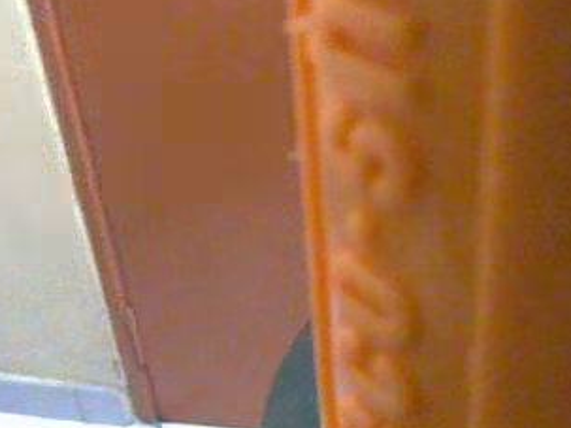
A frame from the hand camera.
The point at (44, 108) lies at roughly one hundred seventeen centimetres from the camera.
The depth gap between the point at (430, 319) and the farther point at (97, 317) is one hundred twenty-seven centimetres.
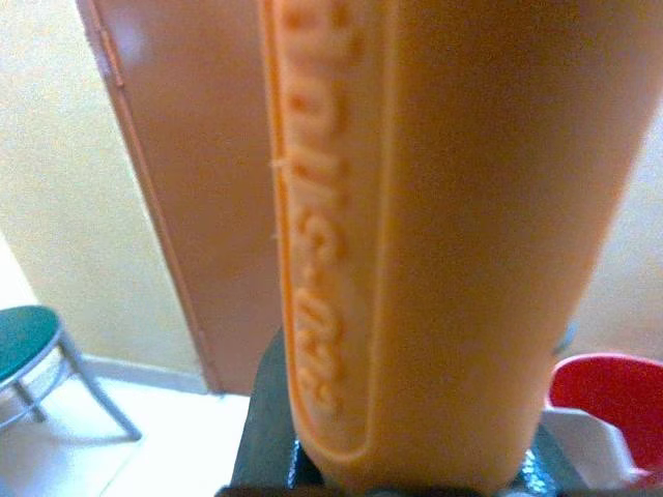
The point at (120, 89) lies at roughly eighty-five centimetres from the camera.
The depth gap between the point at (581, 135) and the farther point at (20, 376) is eighty centimetres.
